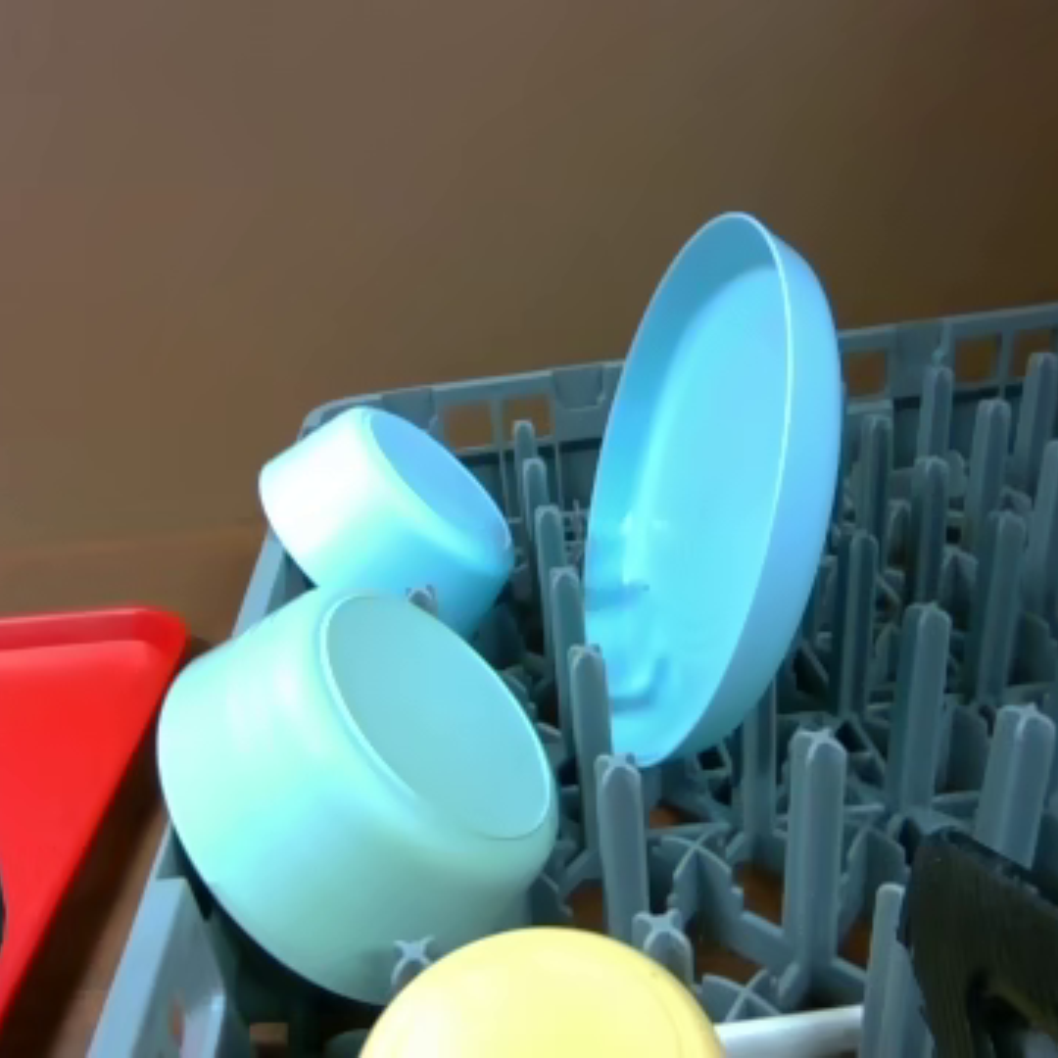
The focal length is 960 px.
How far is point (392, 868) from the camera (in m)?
0.227
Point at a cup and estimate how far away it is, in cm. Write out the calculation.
Pixel: (536, 1003)
Opposite edges: (401, 991), (689, 991)
Size in pixels = 689 − 401 = 288 px
Physical size ≈ 4.7 cm
Distance = focal length × physical size ÷ size in pixels = 960 × 4.7 ÷ 288 = 15.7 cm
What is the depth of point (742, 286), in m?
0.332
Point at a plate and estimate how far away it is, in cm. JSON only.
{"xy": [712, 486], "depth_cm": 35.6}
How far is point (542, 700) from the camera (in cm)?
39.7
